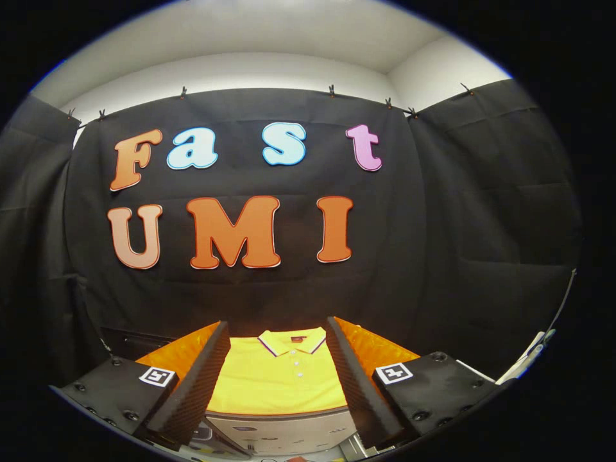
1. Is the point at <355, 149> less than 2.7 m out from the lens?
Yes
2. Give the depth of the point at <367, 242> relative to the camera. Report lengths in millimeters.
The point at <367, 242> sits about 1097 mm away.
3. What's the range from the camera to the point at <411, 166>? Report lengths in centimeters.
Its depth is about 122.0 cm.
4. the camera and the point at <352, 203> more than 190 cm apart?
No
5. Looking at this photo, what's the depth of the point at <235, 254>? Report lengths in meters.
Its depth is about 0.913 m.
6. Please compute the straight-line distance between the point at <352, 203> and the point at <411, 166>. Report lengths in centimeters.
Straight line: 58.4 cm.
